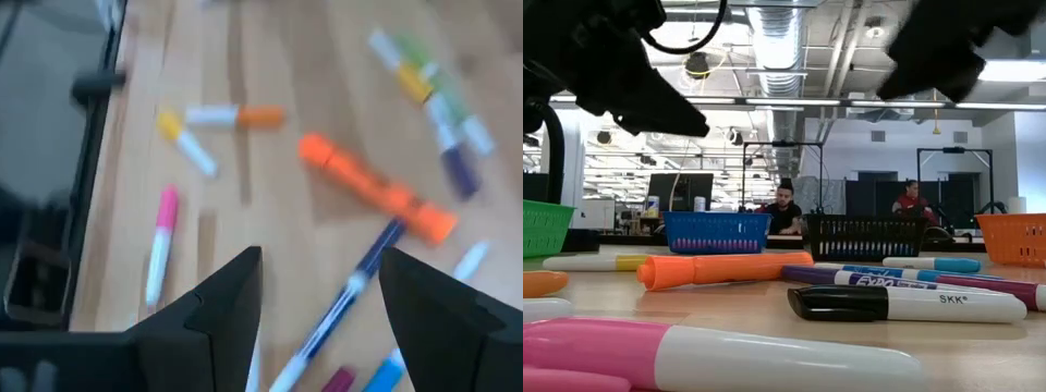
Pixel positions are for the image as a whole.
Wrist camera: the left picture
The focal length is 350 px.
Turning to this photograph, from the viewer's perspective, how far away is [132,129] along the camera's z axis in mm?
336

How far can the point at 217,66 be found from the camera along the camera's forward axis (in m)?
0.347

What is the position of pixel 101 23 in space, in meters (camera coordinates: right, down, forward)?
(-0.188, -0.203, 0.427)

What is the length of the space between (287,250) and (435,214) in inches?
3.89

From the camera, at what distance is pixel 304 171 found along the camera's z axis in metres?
0.268

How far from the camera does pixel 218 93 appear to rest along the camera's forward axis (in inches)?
12.96

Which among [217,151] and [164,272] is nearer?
[164,272]

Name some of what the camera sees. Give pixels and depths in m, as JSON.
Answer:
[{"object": "blue marker", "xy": [346, 299], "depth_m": 0.210}]

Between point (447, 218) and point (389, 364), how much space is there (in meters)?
0.093

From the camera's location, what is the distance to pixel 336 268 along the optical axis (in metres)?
0.229

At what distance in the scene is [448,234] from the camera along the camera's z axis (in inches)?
8.62

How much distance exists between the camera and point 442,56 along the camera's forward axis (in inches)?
11.17

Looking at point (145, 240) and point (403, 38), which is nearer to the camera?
point (145, 240)

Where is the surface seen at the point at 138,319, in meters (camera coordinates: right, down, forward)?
(-0.084, 0.085, 0.250)

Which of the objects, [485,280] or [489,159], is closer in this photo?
[485,280]

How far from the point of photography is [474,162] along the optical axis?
0.236 metres

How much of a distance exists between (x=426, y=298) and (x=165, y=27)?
40.8cm

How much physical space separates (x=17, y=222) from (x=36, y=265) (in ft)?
0.120
